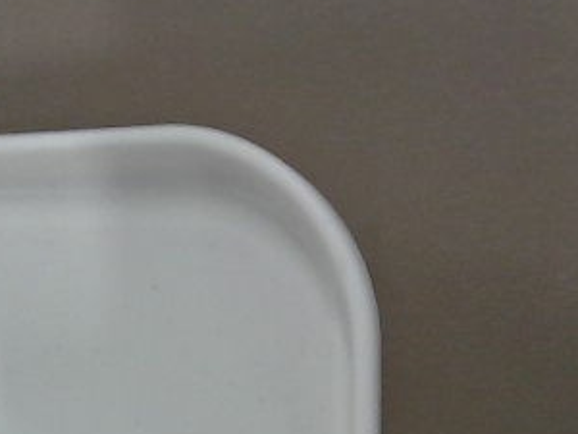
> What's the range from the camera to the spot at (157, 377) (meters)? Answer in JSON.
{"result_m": 0.163}
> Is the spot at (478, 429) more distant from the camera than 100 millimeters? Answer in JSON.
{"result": true}
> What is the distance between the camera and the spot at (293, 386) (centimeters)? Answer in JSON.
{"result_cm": 15.7}
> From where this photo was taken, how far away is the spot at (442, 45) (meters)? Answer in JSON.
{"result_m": 0.172}
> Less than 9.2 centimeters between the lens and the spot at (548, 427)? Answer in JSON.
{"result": false}
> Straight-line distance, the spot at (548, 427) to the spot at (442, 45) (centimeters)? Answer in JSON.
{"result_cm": 7.5}
